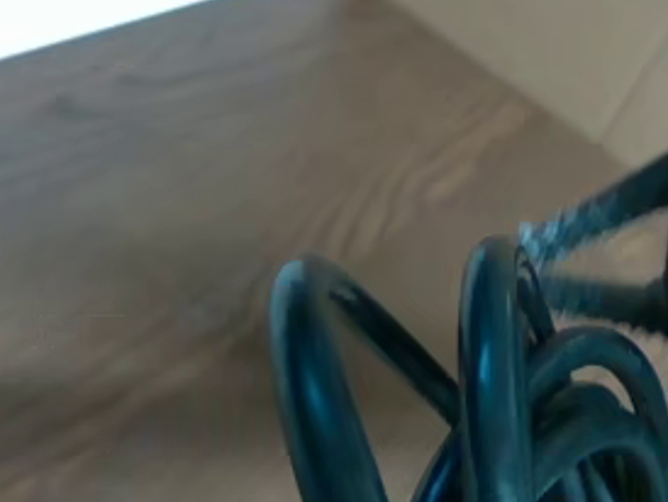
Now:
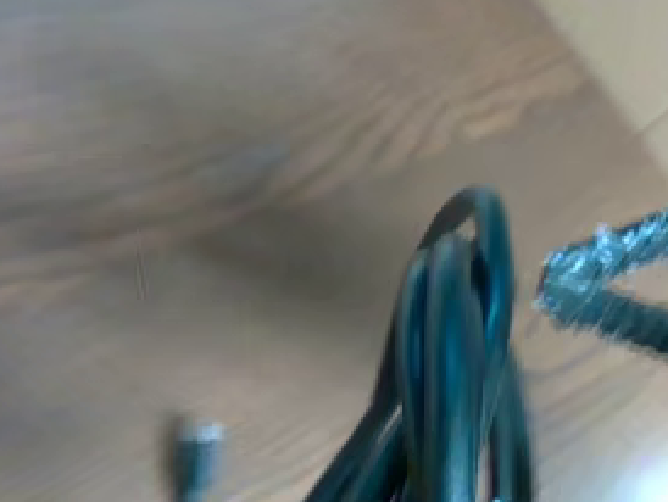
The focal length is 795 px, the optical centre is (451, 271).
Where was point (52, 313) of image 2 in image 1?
[74, 490]
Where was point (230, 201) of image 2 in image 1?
[216, 334]
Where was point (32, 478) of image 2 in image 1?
out of view
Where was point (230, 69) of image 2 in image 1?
[187, 212]
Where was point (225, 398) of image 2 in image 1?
out of view
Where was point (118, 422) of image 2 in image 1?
out of view
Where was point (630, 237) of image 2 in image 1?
moved
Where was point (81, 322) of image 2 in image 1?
[103, 491]
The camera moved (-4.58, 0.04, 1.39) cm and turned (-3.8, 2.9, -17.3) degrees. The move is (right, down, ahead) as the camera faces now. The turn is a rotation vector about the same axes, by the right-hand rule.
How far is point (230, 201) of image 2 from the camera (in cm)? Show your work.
Same point in image 1: (216, 334)
Lens distortion: small
With the camera's turn undone = (216, 334) rotated by (3.8, -2.9, 17.3) degrees = (172, 203)
Shift in x = 172 - 230 = -58 px
Pixels from centre = 172 - 451 = -279 px
Depth = (focal length * move right - pixels from centre * move ahead) / shift = (795 * (-4.58) - (-279) * 1.39) / (-58) = (-3641.1 - (-387.81)) / (-58) = -3253.29 / (-58) = 56.1 cm
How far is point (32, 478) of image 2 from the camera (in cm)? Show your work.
Same point in image 1: out of view, so can't triangulate
Depth by eye ~ 40.2 cm
